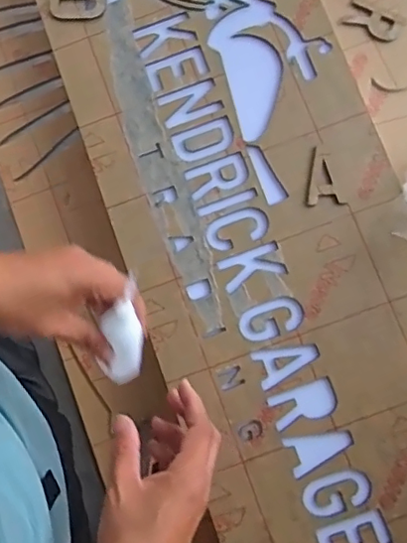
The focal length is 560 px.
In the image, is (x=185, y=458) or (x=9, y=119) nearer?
(x=185, y=458)

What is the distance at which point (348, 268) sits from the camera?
0.595 metres

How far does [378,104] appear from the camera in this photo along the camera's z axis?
65.6 cm

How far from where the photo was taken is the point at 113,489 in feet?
1.399

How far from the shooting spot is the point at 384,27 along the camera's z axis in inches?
26.15

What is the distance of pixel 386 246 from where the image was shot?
0.594 m

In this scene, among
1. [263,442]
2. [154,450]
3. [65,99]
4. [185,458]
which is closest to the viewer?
[185,458]

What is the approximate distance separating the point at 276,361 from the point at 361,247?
5.90 inches

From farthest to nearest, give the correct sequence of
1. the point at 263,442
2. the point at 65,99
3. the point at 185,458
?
1. the point at 65,99
2. the point at 263,442
3. the point at 185,458

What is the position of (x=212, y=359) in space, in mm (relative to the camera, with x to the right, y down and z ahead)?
(10, 92, 587)

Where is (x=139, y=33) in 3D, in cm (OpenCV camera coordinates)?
(-7.4, -27.4, 63.1)

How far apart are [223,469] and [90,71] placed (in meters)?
0.459

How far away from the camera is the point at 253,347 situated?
0.589 metres

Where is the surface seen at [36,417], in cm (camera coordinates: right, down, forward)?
(-16.3, 14.2, 54.0)

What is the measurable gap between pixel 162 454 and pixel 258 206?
27.4cm

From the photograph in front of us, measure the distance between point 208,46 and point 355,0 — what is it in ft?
0.635

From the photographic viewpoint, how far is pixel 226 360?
0.587 meters

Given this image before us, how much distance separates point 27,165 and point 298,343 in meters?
0.380

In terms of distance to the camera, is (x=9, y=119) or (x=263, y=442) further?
(x=9, y=119)

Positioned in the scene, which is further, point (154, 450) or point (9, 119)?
point (9, 119)

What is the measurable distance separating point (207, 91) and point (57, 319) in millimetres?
329

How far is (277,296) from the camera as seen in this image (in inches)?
23.31

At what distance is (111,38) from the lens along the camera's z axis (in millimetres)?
631
